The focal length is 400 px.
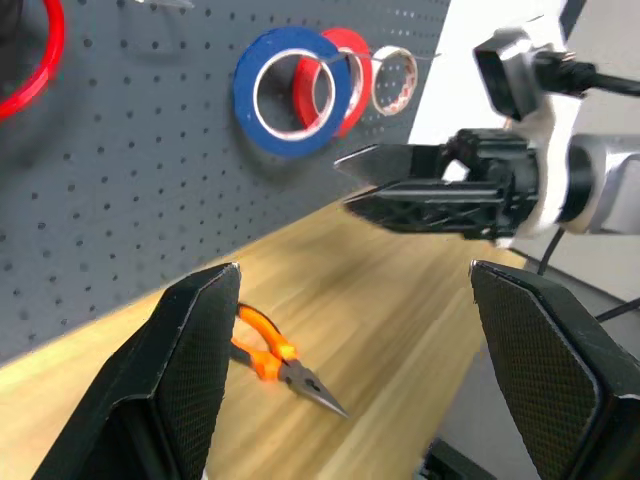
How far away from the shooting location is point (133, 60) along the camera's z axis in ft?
0.937

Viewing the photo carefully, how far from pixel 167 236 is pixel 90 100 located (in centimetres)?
15.7

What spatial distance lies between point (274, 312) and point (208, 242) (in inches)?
4.54

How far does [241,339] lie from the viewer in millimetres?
368

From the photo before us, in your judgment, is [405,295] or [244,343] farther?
[405,295]

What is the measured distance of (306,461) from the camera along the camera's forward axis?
28.6cm

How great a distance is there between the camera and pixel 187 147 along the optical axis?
361 mm

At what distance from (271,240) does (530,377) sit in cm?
43.6

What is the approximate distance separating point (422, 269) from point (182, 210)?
303mm

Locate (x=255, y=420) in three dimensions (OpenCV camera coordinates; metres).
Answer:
(-0.048, 0.139, 0.305)

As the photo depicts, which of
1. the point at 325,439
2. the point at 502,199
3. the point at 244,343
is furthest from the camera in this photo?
the point at 244,343

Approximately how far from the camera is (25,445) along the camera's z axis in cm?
26.0

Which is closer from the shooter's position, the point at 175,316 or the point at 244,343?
the point at 175,316

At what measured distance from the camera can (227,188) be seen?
43.3 cm

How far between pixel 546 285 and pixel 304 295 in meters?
0.359

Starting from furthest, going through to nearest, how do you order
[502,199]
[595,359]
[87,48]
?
1. [87,48]
2. [502,199]
3. [595,359]

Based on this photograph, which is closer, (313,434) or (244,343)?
(313,434)

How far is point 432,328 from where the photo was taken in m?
0.426

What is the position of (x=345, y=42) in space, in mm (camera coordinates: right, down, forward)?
(28, -206, 407)

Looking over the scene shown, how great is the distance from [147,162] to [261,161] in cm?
14.4

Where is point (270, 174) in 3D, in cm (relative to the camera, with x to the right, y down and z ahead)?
(-5.7, -8.1, 47.9)

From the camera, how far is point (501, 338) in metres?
0.088

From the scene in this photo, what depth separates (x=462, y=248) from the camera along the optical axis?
0.580 metres
